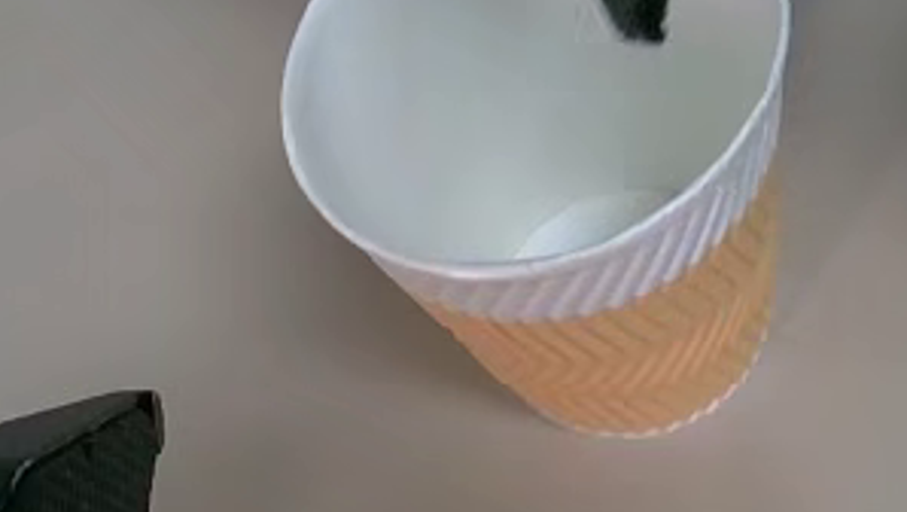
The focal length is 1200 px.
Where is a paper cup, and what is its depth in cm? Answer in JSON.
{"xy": [555, 181], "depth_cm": 23.7}
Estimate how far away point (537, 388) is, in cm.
20.5
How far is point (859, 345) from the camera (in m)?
0.222
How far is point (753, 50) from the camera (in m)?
0.174
